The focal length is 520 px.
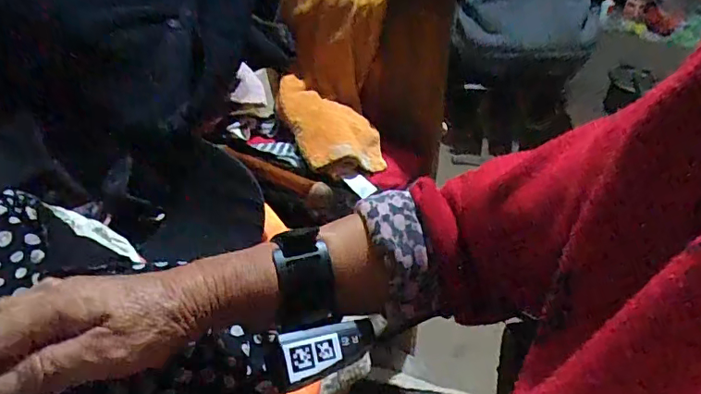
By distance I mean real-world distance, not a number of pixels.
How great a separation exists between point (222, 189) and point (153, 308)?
0.807 ft

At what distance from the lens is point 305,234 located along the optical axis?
34.1 cm

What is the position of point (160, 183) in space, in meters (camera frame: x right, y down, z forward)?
(-0.182, -0.013, 0.497)

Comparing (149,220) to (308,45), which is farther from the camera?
(308,45)

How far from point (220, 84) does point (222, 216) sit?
21.0 cm

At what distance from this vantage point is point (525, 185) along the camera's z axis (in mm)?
319

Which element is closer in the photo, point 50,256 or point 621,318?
point 621,318

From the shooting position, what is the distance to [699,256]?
17.7 centimetres

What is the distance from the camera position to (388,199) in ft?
1.19

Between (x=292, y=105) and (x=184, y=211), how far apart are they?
22.3cm

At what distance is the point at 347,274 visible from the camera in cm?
33.7

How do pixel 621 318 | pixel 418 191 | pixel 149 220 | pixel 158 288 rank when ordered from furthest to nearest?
1. pixel 149 220
2. pixel 418 191
3. pixel 158 288
4. pixel 621 318

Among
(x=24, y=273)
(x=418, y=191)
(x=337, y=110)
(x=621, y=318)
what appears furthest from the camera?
(x=337, y=110)

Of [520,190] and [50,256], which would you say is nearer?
[520,190]

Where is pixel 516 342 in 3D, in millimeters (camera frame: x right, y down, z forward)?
(134, 118, 420)

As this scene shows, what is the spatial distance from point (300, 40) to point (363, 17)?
9.4 cm

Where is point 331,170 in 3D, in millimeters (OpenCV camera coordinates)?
(-22, -31, 617)

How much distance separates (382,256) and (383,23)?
490mm

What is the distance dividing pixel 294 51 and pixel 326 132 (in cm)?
17.1

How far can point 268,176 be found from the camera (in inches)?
21.35

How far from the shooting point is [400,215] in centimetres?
35.0

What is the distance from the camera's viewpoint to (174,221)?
51.1 cm

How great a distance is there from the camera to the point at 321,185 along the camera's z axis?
0.52 metres
